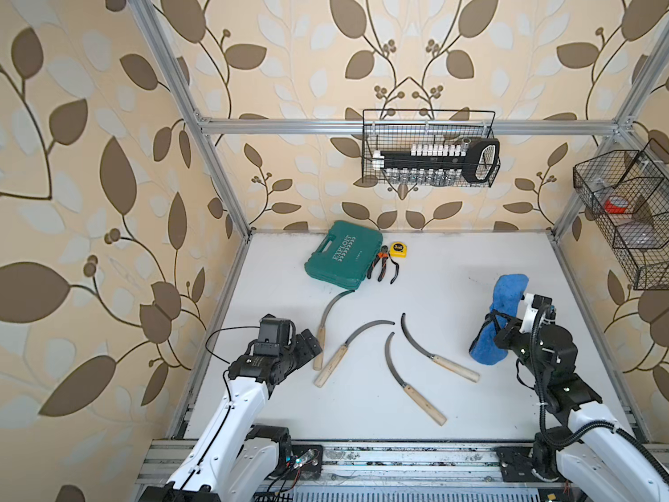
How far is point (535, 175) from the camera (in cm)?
107.5
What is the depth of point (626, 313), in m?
0.935
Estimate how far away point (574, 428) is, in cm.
56.9
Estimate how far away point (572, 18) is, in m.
0.755
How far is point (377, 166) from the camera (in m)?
0.856
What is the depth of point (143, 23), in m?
0.737
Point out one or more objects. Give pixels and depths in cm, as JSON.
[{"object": "green plastic tool case", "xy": [344, 255], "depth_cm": 109.1}, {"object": "red item in basket", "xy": [616, 204], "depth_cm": 82.2}, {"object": "yellow black tape measure", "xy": [397, 249], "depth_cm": 114.7}, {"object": "black socket bit holder", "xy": [478, 160], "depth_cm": 85.3}, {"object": "black red handled pliers", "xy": [384, 255], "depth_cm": 114.4}]
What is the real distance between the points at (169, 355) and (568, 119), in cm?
126.7
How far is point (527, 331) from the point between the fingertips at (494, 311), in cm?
10.8
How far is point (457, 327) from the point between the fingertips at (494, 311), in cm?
17.5
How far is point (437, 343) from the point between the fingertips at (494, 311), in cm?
20.2
